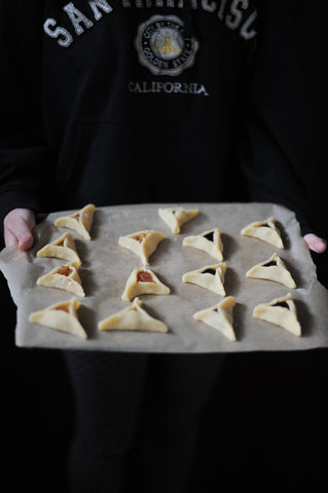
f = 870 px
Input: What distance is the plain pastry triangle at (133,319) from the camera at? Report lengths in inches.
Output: Close to 37.7 in.
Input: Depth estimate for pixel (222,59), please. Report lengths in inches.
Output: Approximately 42.2 in.
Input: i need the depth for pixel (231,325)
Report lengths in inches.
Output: Roughly 37.8 in.
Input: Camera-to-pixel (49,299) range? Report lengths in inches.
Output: It's roughly 39.1 in from the lens.
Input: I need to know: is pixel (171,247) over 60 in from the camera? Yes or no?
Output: No.
